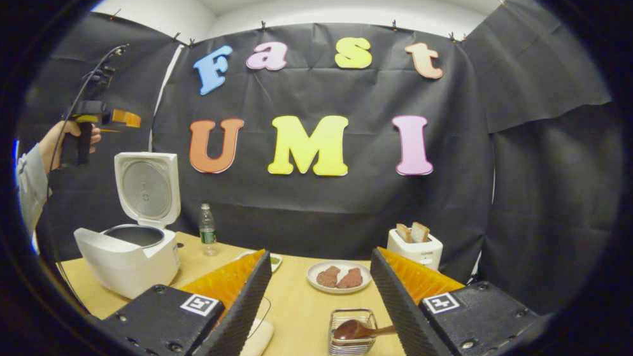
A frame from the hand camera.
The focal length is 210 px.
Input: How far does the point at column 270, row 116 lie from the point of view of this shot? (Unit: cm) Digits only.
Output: 91.9
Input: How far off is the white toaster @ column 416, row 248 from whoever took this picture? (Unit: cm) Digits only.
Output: 45.8
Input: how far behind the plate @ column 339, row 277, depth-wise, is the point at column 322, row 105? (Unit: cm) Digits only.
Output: 33.3
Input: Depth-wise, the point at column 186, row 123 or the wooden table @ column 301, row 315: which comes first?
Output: wooden table @ column 301, row 315
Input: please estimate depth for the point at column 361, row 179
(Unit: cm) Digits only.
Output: 86.1
